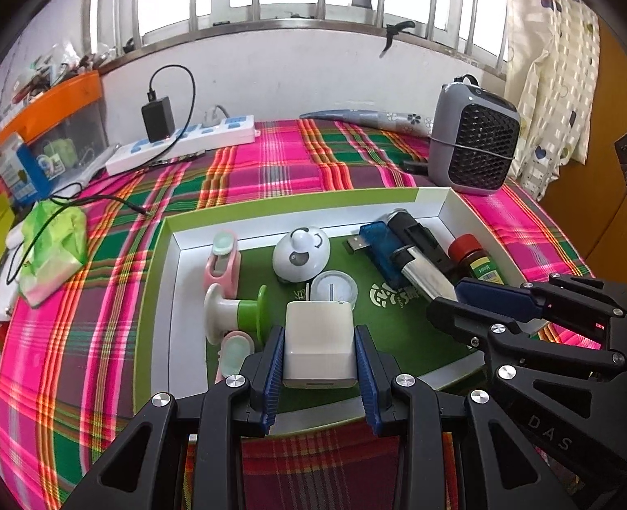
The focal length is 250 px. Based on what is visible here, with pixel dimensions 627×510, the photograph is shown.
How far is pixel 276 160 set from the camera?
0.29m

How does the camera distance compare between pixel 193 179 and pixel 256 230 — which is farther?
pixel 193 179

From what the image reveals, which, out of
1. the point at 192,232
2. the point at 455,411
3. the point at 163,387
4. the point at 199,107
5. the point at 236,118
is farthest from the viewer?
the point at 199,107

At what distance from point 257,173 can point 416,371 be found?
23.9cm

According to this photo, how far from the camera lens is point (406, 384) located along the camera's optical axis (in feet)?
0.24

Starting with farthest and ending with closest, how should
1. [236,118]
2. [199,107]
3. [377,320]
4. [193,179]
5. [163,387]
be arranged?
[199,107], [236,118], [193,179], [377,320], [163,387]

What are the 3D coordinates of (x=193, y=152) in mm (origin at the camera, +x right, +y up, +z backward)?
(-175, 152, -316)

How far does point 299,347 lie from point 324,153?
270 mm

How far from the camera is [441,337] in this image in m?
0.14

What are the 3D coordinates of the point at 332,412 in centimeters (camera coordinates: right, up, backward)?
(1.0, -7.9, -10.9)

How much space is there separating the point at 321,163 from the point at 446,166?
5.59 inches

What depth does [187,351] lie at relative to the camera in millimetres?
127

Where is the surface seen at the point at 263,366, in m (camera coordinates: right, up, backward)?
(-0.019, -0.041, -0.085)

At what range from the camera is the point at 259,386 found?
0.239 feet

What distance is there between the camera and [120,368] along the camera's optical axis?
0.376 feet

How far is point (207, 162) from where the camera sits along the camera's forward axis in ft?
0.96

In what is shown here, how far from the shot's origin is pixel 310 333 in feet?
0.35

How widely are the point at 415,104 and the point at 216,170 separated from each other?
0.54 meters

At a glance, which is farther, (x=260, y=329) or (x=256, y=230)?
(x=256, y=230)

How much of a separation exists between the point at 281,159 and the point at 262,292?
22.3cm

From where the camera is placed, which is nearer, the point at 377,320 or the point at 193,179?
the point at 377,320

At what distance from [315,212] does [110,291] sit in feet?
0.59

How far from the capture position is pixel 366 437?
0.331ft
